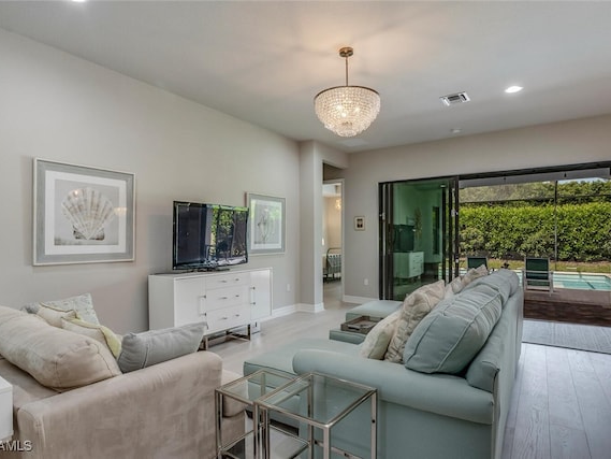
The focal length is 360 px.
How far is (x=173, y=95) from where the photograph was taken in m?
4.04

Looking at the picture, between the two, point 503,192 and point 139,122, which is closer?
point 139,122

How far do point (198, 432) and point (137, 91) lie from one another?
11.0 ft

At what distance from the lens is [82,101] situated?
3.26 m

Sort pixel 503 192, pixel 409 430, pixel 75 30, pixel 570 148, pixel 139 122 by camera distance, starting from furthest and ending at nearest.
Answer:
pixel 503 192
pixel 570 148
pixel 139 122
pixel 75 30
pixel 409 430

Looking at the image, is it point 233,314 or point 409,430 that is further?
point 233,314

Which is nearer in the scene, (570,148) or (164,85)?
(164,85)

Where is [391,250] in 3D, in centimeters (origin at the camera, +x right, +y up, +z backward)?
(158, -40, -661)

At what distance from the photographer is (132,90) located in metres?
3.66

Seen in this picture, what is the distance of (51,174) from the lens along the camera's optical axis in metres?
3.02

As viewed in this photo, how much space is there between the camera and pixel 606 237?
8065 millimetres

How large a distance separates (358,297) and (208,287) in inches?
142

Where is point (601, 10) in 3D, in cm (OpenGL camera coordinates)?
(209, 155, -255)

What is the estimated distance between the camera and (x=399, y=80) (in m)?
3.71

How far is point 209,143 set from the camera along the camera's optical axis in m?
4.50

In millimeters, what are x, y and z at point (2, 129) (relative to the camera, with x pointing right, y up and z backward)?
(-2360, 778, -2764)

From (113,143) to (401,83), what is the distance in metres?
2.99

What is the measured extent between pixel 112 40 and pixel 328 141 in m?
3.69

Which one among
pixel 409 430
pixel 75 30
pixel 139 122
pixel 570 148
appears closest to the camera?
pixel 409 430

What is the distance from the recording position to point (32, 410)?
121cm

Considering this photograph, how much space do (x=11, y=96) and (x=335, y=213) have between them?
9.04 metres

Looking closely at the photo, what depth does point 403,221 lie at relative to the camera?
6.60m

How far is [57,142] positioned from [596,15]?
4360 millimetres
